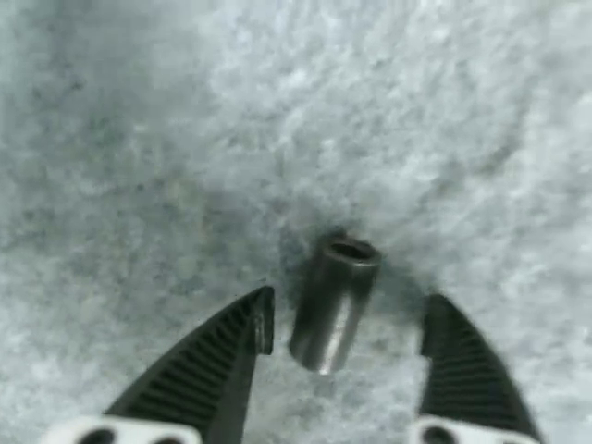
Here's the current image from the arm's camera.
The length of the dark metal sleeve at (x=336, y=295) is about four centimetres.
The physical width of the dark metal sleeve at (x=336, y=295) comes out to two centimetres.
